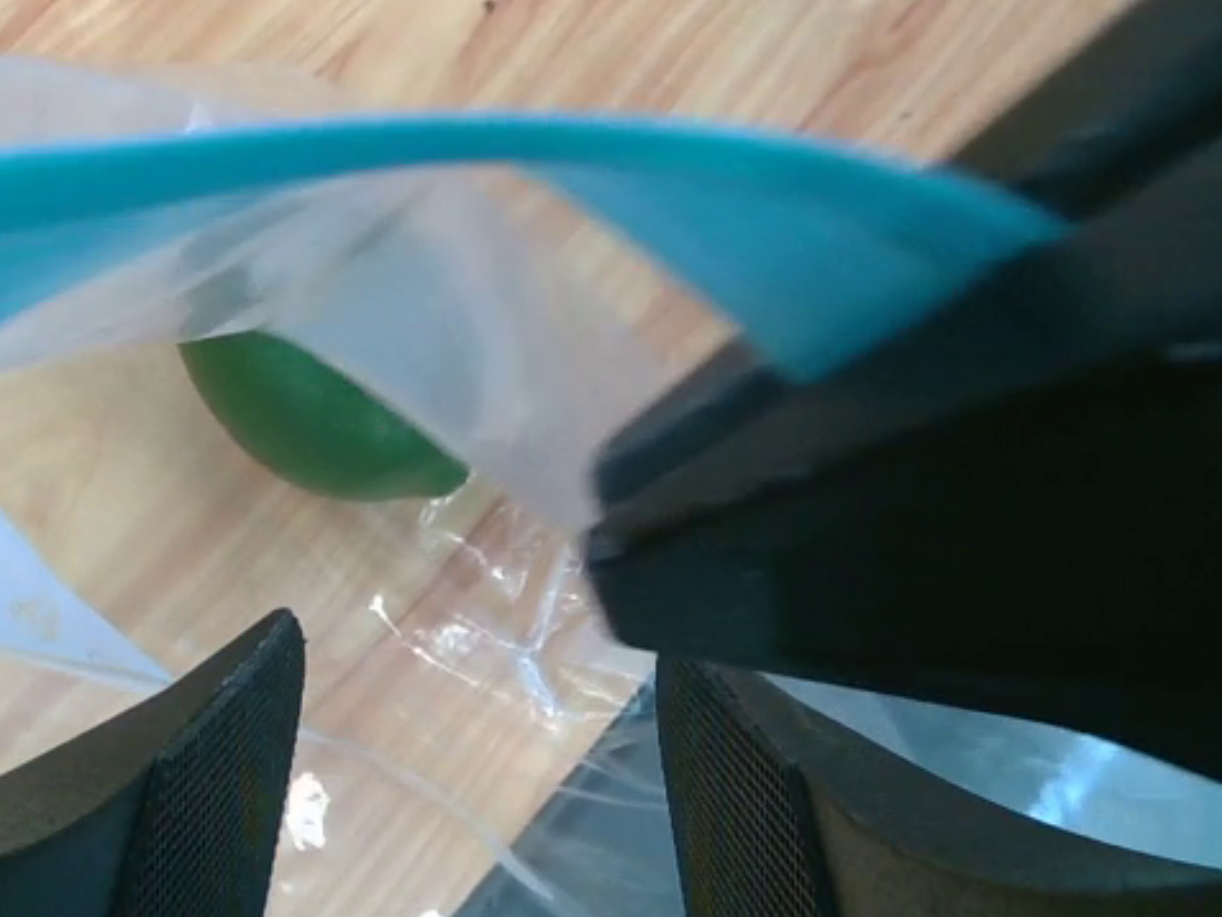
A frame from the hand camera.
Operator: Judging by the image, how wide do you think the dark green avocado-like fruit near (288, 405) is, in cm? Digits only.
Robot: 2.9
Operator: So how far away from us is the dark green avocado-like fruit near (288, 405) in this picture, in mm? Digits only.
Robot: 230
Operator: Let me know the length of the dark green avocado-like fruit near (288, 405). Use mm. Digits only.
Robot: 66
